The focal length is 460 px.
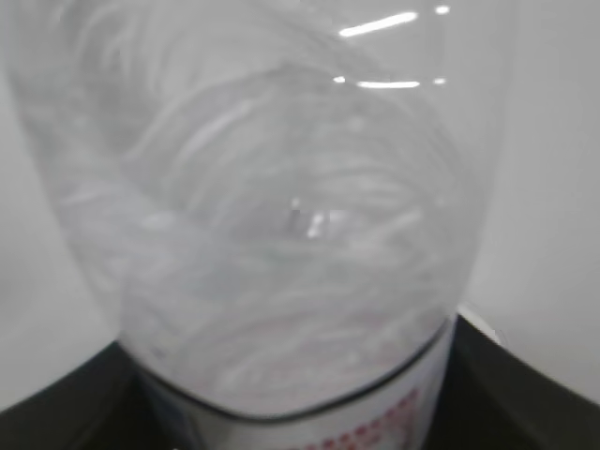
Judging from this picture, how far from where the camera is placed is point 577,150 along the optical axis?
0.35m

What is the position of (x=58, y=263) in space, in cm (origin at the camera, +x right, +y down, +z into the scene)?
(-14.6, 3.4, 27.8)

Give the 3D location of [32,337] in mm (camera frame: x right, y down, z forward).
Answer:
(-140, 67, 241)

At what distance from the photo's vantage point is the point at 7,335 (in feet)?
0.77

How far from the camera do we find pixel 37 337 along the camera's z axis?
0.795 feet

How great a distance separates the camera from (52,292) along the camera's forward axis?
26.4 cm

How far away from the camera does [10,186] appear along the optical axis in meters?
0.30

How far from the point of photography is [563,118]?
13.69 inches

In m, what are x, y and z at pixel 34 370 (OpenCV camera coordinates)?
(-0.133, 0.081, 0.230)

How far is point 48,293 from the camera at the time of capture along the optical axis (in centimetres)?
26.2

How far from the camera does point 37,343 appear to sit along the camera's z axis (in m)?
0.24

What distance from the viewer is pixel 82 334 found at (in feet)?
0.84
